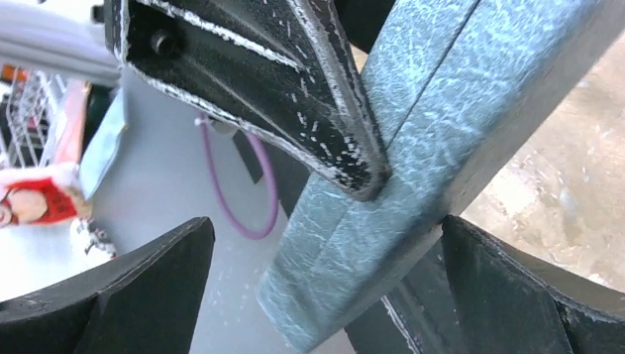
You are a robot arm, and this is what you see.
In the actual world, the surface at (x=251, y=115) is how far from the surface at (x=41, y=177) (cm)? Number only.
68.7

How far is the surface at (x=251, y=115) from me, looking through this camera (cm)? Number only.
12.1

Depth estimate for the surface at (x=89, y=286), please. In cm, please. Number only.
8.7

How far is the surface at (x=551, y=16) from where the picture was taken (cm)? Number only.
7.6

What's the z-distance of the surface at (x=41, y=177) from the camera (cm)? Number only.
67.7

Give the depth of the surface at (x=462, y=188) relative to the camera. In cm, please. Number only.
11.1

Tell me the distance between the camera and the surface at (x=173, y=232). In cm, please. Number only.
12.6

